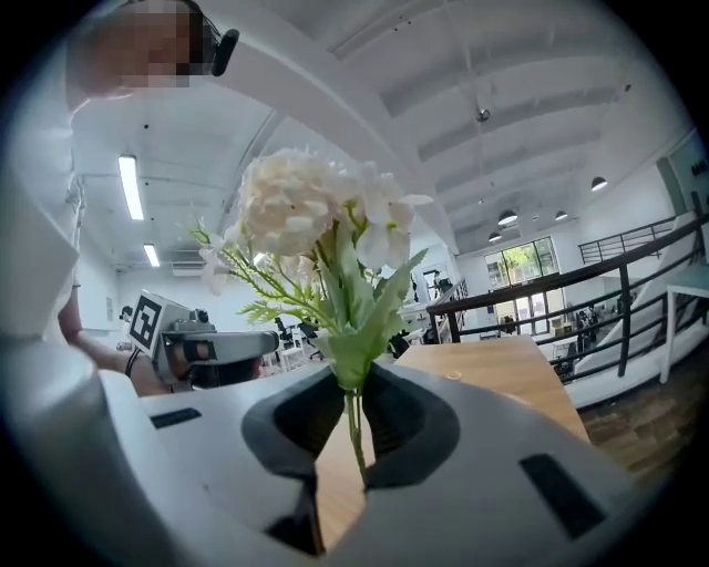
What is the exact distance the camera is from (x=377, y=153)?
102.6 cm

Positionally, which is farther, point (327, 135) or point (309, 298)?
point (327, 135)

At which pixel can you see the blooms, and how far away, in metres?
[310, 210], 0.073 metres

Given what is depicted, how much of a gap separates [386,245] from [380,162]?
4.548ft

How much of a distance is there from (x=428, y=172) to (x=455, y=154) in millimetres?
738

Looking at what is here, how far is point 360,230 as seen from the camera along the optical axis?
0.266ft

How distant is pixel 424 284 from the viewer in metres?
5.330

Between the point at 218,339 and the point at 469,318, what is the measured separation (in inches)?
168.67

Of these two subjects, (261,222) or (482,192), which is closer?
(261,222)

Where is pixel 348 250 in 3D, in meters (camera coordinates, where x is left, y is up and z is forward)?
(0.003, 0.015, 0.082)

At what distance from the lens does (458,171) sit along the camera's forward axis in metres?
3.234

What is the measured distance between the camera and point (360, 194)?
0.077m

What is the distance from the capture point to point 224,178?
6.599 feet

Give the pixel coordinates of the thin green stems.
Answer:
(355, 432)

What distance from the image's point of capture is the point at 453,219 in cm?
549.2

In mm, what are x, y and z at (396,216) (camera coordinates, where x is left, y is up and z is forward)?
(-22, 35, 85)

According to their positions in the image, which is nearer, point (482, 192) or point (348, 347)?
point (348, 347)

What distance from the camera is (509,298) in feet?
2.897

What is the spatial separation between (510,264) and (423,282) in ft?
11.814
